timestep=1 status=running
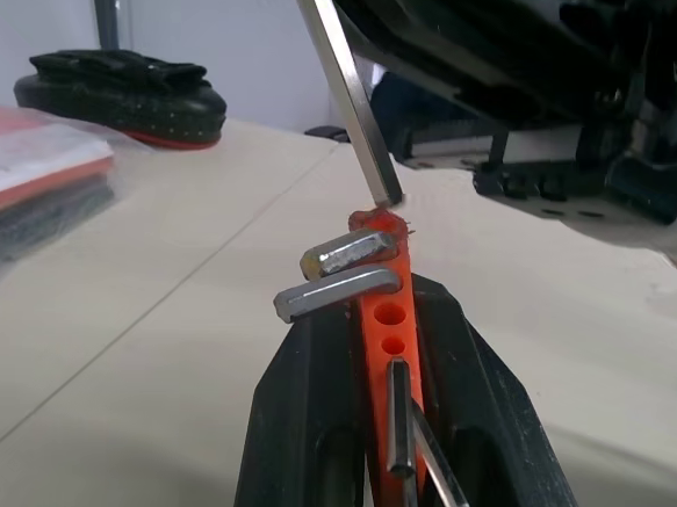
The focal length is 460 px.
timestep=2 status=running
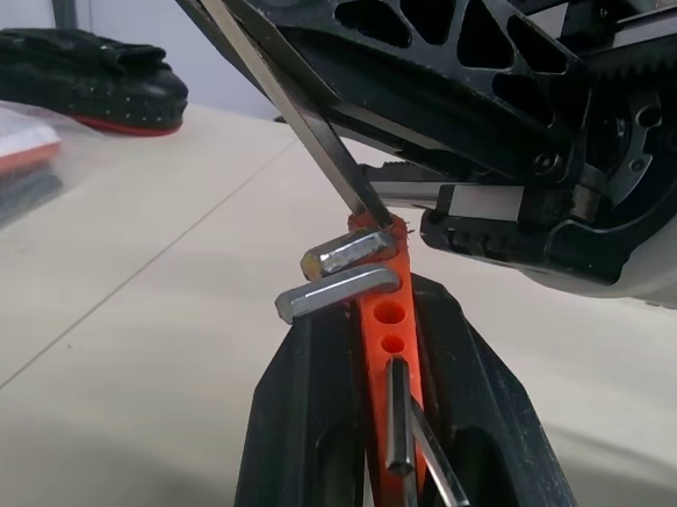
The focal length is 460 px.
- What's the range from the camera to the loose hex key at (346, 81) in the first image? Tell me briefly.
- 3.0 inches.
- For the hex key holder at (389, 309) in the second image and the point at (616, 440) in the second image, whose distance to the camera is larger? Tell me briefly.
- The point at (616, 440) in the second image is more distant.
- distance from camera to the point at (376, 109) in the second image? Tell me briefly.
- 2.6 inches.
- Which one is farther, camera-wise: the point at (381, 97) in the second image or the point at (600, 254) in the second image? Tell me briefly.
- The point at (600, 254) in the second image is further away.
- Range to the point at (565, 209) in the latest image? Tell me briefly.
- 3.1 inches from the camera.
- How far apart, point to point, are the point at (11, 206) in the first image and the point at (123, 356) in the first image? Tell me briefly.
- My estimate is 4.9 inches.
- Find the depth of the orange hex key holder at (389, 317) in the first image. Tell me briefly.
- That's 2.8 inches.
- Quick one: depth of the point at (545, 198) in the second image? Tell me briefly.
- 3.2 inches or so.
